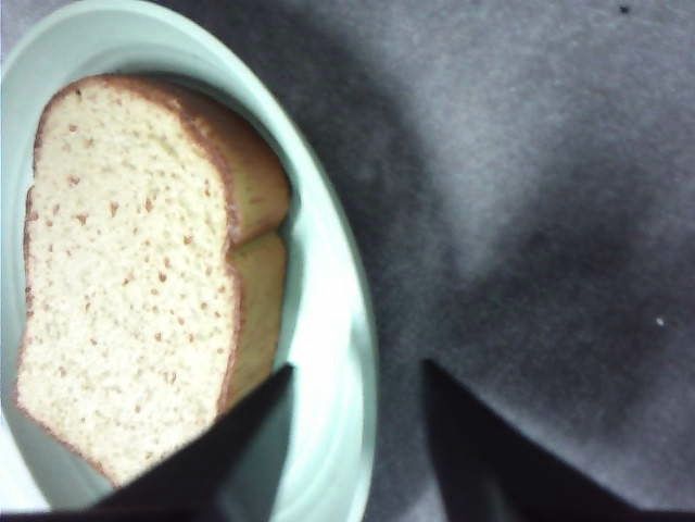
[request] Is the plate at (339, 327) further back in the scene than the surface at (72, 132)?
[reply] no
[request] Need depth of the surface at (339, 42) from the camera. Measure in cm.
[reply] 12.7 centimetres
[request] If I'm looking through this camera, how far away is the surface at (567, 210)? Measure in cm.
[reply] 10.5 centimetres
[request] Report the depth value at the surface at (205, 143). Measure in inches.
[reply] 5.1 inches
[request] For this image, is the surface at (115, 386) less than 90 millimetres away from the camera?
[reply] no
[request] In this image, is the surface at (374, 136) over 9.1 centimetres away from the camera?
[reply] yes
